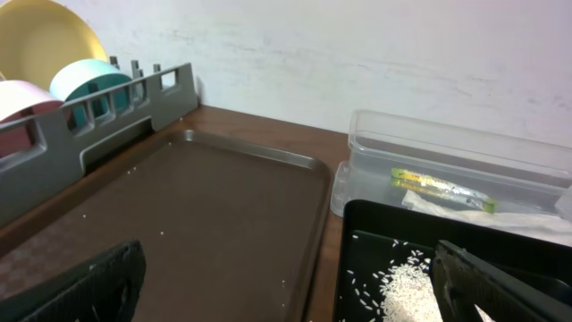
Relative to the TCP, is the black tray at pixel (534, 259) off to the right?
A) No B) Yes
B)

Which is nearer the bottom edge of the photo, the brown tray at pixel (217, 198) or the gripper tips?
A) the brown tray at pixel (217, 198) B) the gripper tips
B)

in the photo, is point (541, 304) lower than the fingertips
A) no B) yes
B)

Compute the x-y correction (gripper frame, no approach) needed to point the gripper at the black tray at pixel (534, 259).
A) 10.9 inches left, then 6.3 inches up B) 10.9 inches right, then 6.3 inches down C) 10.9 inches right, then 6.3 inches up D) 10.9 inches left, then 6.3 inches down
B)

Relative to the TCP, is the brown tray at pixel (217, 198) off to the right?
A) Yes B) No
B)

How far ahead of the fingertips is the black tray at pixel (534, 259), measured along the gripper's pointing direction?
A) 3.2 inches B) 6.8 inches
B)

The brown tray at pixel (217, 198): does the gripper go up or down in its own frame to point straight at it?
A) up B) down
B)

